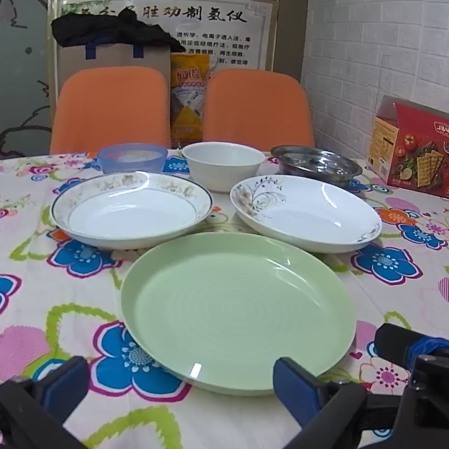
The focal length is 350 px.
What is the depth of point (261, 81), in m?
1.001
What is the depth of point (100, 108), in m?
0.952
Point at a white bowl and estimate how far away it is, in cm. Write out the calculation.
Location: (226, 167)
Edges: (188, 164), (257, 170)
Size in the image = √((257 - 188)² + (170 - 164)²) = 69 px
Physical size ≈ 9.2 cm
Distance from the camera = focal length × physical size / size in the image = 350 × 9.2 / 69 = 46.7 cm
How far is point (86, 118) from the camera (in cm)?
95.9
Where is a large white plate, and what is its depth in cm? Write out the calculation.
Location: (118, 210)
Edges: (52, 215), (212, 204)
Size in the image = √((212 - 52)² + (215 - 204)²) = 160 px
Physical size ≈ 17.3 cm
Distance from the camera = focal length × physical size / size in the image = 350 × 17.3 / 160 = 37.8 cm
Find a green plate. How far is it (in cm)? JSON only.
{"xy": [215, 306], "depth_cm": 28.2}
